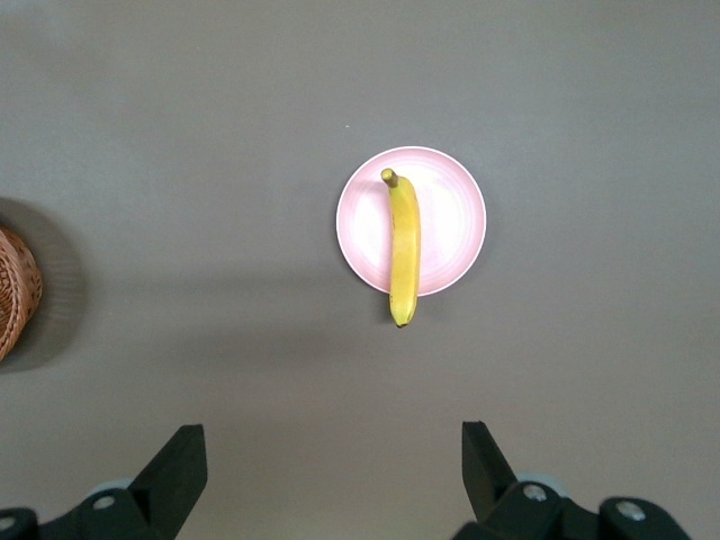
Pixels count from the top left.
Operator: From where this photo was taken, how far away is the pink plate located at (x=456, y=215), in metres?
Robot: Approximately 0.581 metres.
Operator: What is the distance between the camera and the banana located at (x=402, y=249), in metres?
Robot: Approximately 0.545 metres.
Operator: Camera-to-spot at (x=547, y=338) range, in metres?
Robot: Approximately 0.611 metres.
Operator: Checking: how far is the pink plate located at (x=456, y=215) from the banana located at (x=402, y=249), in metres?
Robot: Approximately 0.096 metres.
